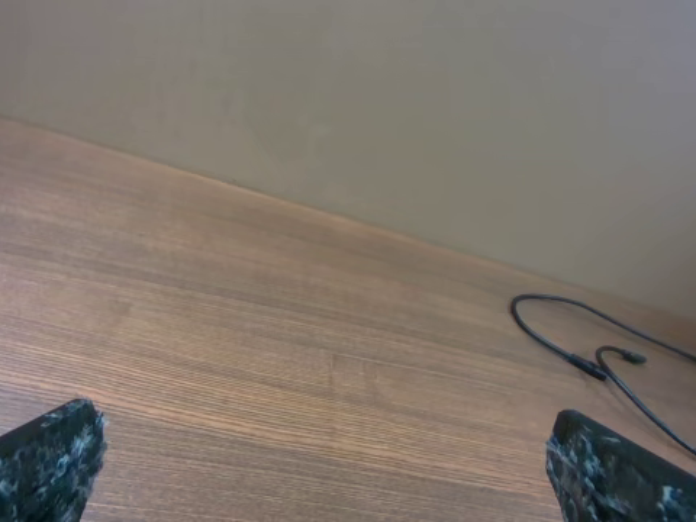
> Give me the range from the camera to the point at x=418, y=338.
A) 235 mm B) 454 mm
B) 454 mm
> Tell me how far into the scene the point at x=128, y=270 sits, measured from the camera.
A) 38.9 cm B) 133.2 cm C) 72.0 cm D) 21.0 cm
A) 38.9 cm
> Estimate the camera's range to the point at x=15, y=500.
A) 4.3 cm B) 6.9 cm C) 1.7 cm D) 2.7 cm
B) 6.9 cm
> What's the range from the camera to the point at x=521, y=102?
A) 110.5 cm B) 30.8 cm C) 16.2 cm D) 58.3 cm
D) 58.3 cm
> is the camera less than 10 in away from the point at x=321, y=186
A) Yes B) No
B) No
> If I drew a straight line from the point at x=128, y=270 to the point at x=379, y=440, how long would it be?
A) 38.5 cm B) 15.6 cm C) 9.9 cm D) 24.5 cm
D) 24.5 cm
